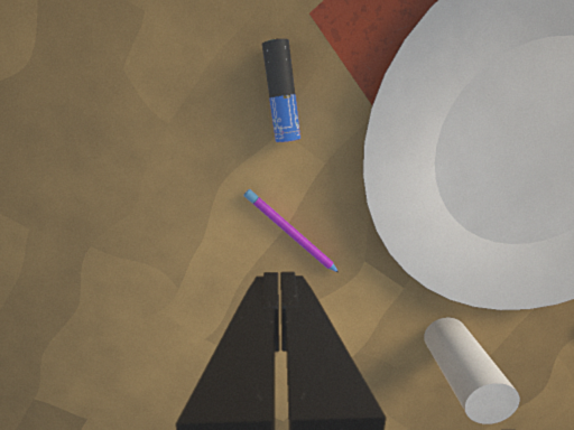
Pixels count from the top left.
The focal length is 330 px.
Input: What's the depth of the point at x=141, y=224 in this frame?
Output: ~26.8 centimeters
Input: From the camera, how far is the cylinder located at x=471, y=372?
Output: ~23.9 centimeters
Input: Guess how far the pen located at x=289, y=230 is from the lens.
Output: ~26.1 centimeters
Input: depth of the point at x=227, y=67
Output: ~23.0 centimeters
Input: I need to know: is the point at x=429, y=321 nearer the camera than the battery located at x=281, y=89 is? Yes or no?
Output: no
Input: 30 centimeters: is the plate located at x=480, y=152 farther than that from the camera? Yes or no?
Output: no
